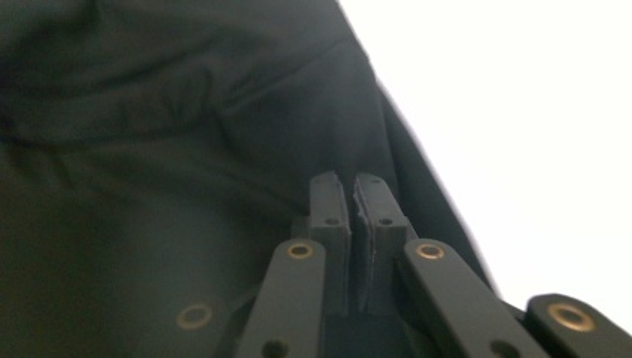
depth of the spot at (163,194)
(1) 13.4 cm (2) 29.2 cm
1
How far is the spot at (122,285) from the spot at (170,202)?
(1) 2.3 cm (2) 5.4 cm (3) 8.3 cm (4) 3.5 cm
4
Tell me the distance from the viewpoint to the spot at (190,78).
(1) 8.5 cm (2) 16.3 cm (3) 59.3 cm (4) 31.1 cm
2
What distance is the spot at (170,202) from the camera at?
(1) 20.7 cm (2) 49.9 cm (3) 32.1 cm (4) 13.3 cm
4
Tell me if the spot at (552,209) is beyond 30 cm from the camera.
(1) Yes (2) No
2
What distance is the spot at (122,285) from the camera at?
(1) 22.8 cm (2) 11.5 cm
2
